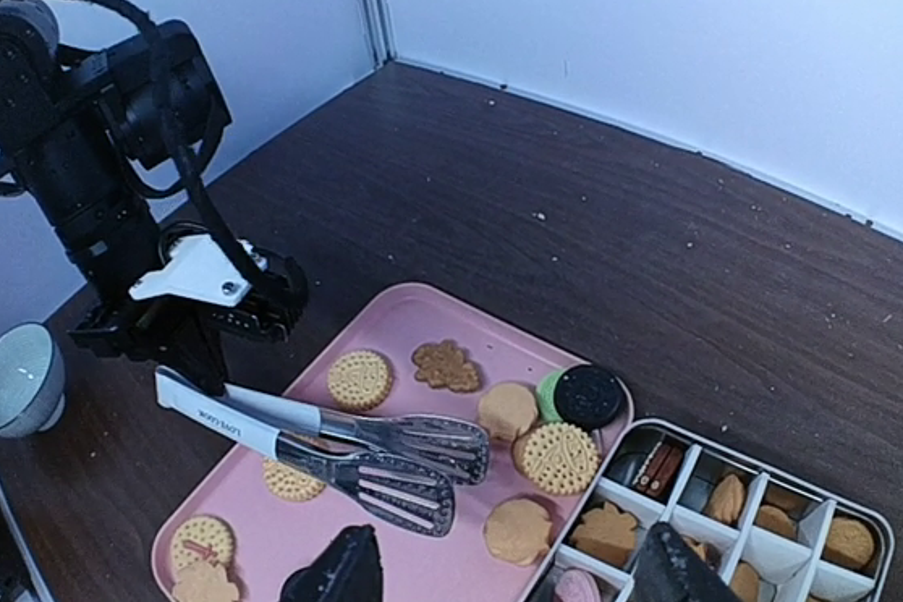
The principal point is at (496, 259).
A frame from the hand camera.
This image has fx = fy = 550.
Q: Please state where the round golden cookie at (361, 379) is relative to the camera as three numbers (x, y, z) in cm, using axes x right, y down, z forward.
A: (-9.7, 8.7, 38.1)
